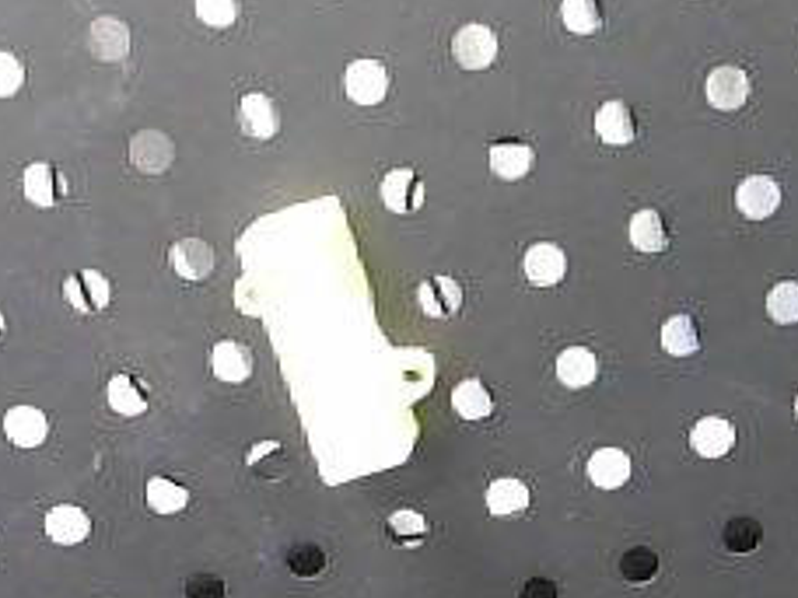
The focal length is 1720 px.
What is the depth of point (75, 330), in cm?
24.5
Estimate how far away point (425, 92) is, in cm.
23.8
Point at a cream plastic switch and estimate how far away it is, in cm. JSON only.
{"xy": [358, 382], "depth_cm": 23.1}
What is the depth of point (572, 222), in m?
0.242
